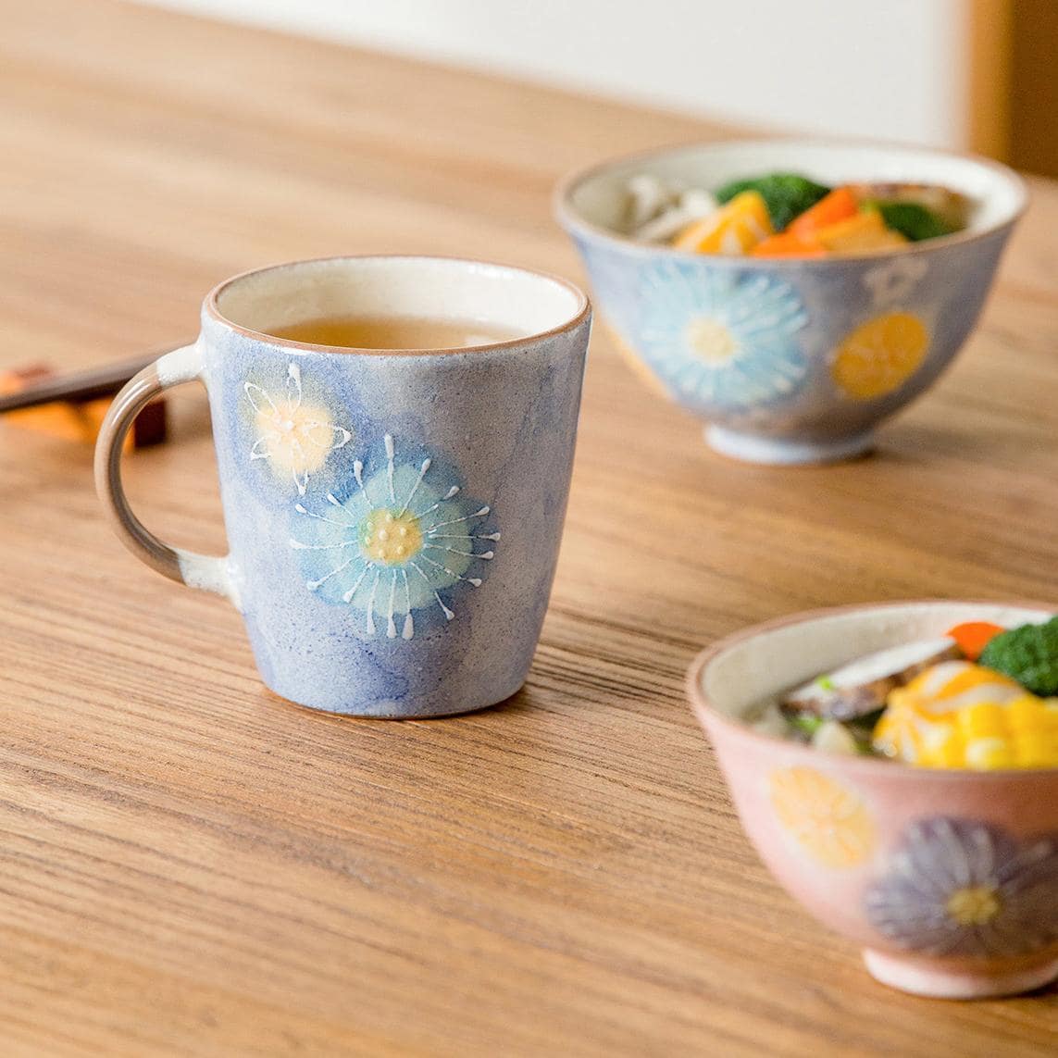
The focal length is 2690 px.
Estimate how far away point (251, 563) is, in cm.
60.7
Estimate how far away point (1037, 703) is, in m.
0.514
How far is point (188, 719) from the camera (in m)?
0.611
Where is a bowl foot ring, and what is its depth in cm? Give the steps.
Pixel: (786, 448)
Opposite edges: (705, 441), (868, 450)
Apparent span = sqrt((868 - 705)**2 + (450 - 441)**2) = 163 px
Real span ~ 4.7 cm
Depth = focal length * real span / apparent span = 2690 * 4.7 / 163 = 77.6 cm
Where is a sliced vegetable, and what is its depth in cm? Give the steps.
Pixel: (866, 681)
Opposite edges: (789, 713), (955, 645)
Apparent span = sqrt((955 - 789)**2 + (713 - 645)**2) = 179 px
Real span ~ 3.6 cm
Depth = focal length * real span / apparent span = 2690 * 3.6 / 179 = 54.1 cm
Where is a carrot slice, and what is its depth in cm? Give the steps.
Pixel: (787, 246)
Opposite edges: (753, 246), (826, 251)
Apparent span = sqrt((826 - 753)**2 + (251 - 246)**2) = 73 px
Real span ~ 2.0 cm
Depth = focal length * real span / apparent span = 2690 * 2.0 / 73 = 73.7 cm
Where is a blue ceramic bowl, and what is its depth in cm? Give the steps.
Pixel: (791, 311)
Opposite edges: (598, 302), (989, 289)
Apparent span = sqrt((989 - 598)**2 + (302 - 289)**2) = 391 px
Real span ~ 10.8 cm
Depth = focal length * real span / apparent span = 2690 * 10.8 / 391 = 74.3 cm
